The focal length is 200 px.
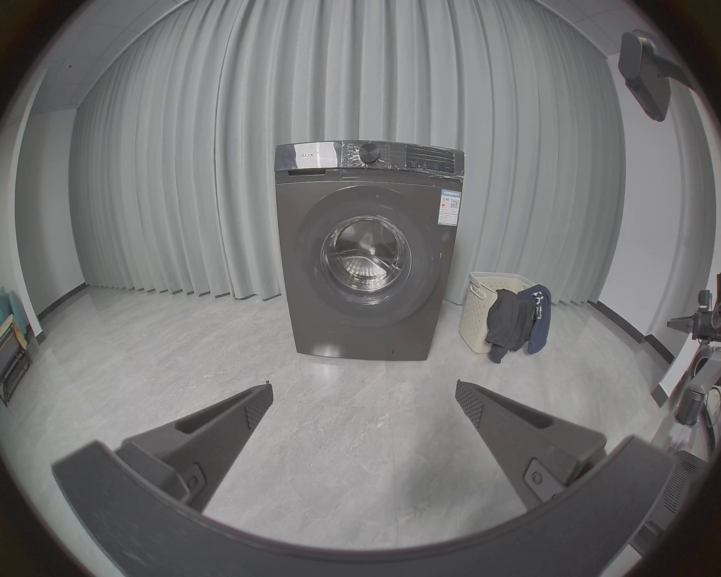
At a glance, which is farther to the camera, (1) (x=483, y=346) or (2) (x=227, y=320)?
(2) (x=227, y=320)

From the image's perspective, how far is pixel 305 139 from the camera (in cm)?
87.1

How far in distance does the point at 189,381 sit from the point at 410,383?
0.959 meters

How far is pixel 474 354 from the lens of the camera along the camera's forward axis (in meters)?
0.872

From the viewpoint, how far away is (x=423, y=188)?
1.738 feet

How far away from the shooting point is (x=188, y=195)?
97.7 cm

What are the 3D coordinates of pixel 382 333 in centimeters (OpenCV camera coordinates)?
(8.9, 17.9, 76.4)

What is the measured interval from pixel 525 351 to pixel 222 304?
1.952 m

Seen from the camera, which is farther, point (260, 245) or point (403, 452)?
point (260, 245)

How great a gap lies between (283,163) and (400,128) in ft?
2.527

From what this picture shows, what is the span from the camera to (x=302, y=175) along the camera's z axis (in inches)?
20.90

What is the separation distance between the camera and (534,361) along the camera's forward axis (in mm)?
775

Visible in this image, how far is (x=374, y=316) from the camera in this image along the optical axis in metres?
0.704

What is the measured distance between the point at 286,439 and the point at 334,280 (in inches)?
22.02

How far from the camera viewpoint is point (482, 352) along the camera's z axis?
869 millimetres

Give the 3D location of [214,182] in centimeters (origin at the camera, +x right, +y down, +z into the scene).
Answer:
(-88.5, -64.7, 93.2)

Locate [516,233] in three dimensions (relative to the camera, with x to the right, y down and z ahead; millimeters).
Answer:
(1056, -369, 1080)

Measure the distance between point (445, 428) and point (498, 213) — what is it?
1.206m

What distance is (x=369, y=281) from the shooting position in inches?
26.45

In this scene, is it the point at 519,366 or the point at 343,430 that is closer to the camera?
the point at 343,430

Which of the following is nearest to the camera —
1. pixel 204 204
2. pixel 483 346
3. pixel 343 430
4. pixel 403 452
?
pixel 403 452

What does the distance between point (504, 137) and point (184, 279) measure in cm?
248.7

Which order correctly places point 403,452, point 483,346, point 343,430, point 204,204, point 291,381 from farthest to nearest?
1. point 204,204
2. point 483,346
3. point 291,381
4. point 343,430
5. point 403,452
